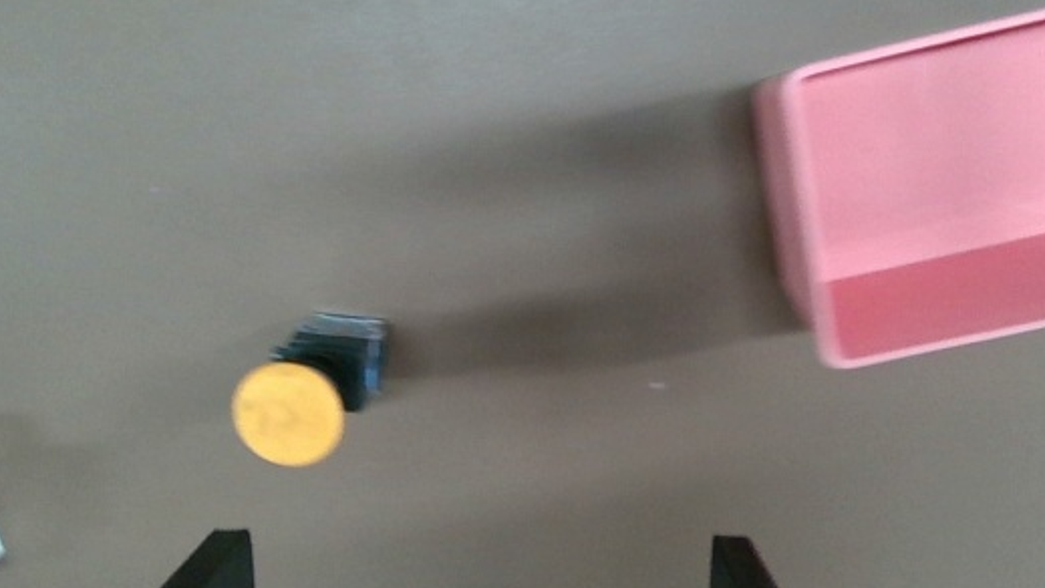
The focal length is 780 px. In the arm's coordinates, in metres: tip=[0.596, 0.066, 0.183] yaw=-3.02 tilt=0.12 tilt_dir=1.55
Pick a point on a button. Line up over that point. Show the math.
Button: at (284, 413)
Where the gripper would land: (519, 308)
Offset right in the image ≈ -0.082 m
Offset up in the image ≈ -0.016 m
Image right, in the arm's axes = (cos(yaw), sin(yaw)) = (cos(-3.02), sin(-3.02)) = (-0.993, -0.121)
Image up, in the arm's axes = (-sin(yaw), cos(yaw)) = (0.121, -0.993)
Move = offset right × image right + offset up × image up = -0.082 × (-0.993, -0.121) + (-0.016) × (0.121, -0.993) = (0.079, 0.026) m
Goal = tip + move = (0.596, 0.066) + (0.079, 0.026) = (0.675, 0.092) m
Length of the move = √(0.079² + 0.026²) = 0.083 m
Lined up already (within 0.02 m)? 0.083 ≥ 0.02, so no
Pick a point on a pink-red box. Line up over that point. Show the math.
Pink-red box: at (979, 180)
Where the gripper would land: (519, 308)
Offset right in the image ≈ 0.197 m
Offset up in the image ≈ 0.056 m
Image right, in the arm's axes = (cos(yaw), sin(yaw)) = (cos(-3.02), sin(-3.02)) = (-0.993, -0.121)
Image up, in the arm's axes = (-sin(yaw), cos(yaw)) = (0.121, -0.993)
Move = offset right × image right + offset up × image up = 0.197 × (-0.993, -0.121) + 0.056 × (0.121, -0.993) = (-0.189, -0.079) m
Goal = tip + move = (0.596, 0.066) + (-0.189, -0.079) = (0.407, -0.013) m
Length of the move = √((-0.189)² + (-0.079)²) = 0.205 m
Lined up already (within 0.02 m)? 0.205 ≥ 0.02, so no
